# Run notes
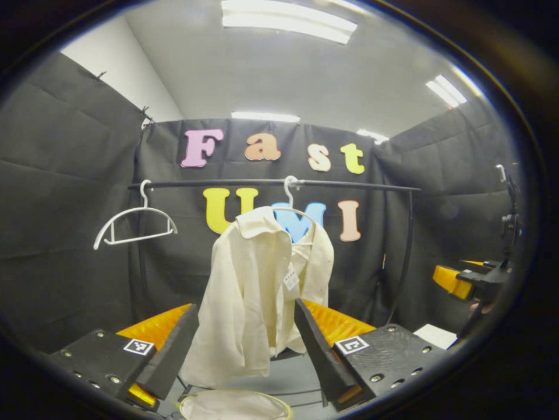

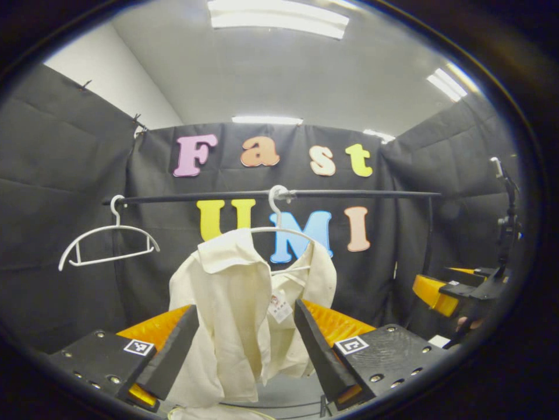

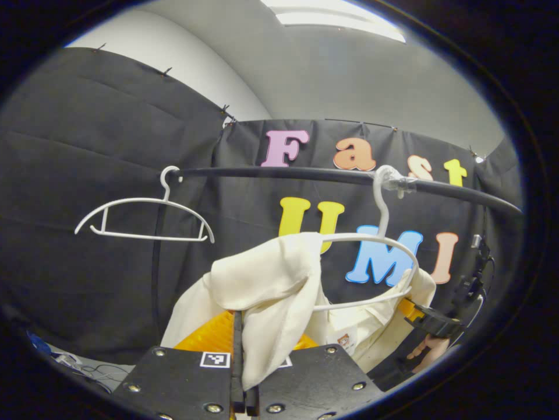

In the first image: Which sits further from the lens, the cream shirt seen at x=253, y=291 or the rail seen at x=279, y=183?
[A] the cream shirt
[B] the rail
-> [B] the rail
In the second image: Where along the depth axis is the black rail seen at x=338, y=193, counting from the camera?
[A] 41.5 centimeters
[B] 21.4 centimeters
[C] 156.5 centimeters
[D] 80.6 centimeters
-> [A] 41.5 centimeters
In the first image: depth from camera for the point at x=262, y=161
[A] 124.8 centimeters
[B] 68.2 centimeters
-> [A] 124.8 centimeters
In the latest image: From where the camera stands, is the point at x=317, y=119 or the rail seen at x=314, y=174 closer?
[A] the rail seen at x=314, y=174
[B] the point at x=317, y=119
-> [A] the rail seen at x=314, y=174
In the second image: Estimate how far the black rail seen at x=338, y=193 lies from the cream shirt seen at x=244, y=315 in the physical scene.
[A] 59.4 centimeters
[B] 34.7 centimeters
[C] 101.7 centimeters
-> [B] 34.7 centimeters
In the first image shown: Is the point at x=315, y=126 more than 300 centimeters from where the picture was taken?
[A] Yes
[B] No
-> [B] No
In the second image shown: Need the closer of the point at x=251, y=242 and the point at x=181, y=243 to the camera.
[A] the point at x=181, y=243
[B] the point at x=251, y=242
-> [B] the point at x=251, y=242
